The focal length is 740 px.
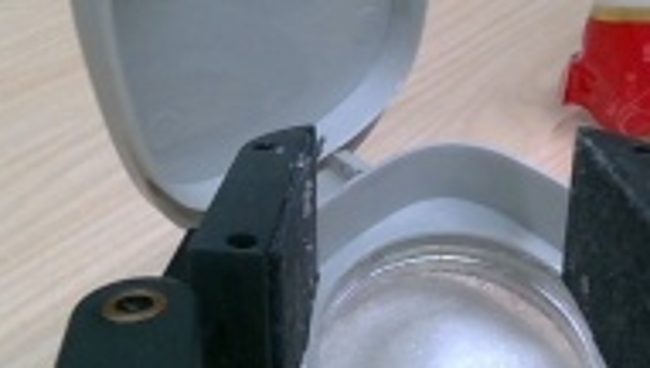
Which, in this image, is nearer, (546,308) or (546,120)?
(546,308)

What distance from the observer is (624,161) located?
96 mm

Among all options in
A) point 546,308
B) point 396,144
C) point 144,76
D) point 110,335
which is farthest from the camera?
point 396,144

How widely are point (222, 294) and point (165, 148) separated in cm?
6.3

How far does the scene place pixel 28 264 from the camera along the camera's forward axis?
27.6cm

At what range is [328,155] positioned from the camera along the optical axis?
163 millimetres

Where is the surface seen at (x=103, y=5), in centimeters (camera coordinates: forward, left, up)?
(11.0, 3.1, 2.6)

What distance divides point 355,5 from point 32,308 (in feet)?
0.554

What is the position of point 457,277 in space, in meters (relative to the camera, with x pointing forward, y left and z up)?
(0.172, -0.032, -0.022)

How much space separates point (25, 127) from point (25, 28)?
0.079 metres

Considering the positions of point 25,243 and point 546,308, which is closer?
point 546,308

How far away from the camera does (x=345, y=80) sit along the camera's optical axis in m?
0.167

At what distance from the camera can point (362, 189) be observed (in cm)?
16.2

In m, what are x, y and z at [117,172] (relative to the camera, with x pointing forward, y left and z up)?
(0.310, 0.083, 0.005)

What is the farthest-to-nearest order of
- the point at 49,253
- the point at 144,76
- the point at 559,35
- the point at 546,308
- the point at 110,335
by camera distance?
the point at 559,35 → the point at 49,253 → the point at 546,308 → the point at 144,76 → the point at 110,335

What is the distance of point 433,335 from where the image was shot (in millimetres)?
164

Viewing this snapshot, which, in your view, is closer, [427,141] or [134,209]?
[134,209]

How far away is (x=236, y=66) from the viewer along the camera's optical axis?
0.142m

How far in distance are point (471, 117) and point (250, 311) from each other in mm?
271

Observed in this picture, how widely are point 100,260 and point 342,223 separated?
145 millimetres

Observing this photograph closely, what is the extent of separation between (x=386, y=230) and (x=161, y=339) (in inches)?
4.13

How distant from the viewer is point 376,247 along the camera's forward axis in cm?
16.9

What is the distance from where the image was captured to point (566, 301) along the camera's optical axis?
0.540ft
